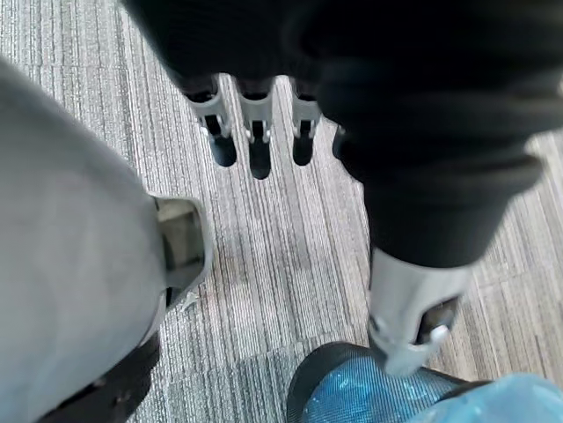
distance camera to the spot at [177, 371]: 35.4 cm
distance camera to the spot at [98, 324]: 7.5 cm
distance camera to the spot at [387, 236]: 6.3 cm
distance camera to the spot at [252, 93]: 11.5 cm
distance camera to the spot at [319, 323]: 43.5 cm
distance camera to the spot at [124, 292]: 8.3 cm
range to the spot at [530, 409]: 17.8 cm
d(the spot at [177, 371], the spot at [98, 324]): 34.1 cm
